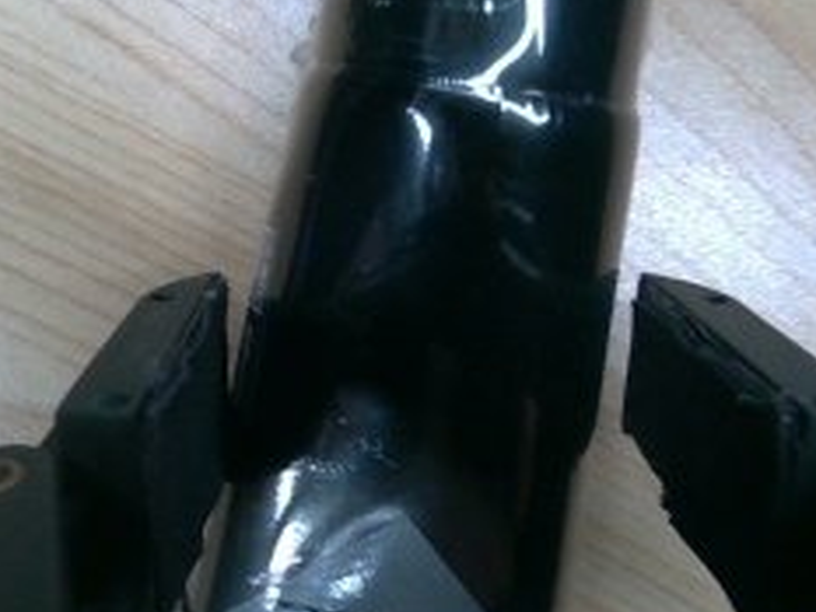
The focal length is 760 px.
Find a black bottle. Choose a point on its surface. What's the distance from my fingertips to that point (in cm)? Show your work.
Where the fingertips would meet: at (422, 344), depth ≈ 11.2 cm
Black bottle: at (422, 347), depth ≈ 7.2 cm
Ahead = object depth - fingertip depth = 7.2 - 11.2 = -4.0 cm
Right of the fingertips ≈ -0.3 cm
Down from the fingertips ≈ -0.3 cm
Total distance = √(ahead² + right² + down²) = √((-4.0)² + (-0.3)² + (-0.3)²) = 4.0 cm
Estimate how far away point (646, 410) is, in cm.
9.2
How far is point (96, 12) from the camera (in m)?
0.109
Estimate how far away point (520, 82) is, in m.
0.071
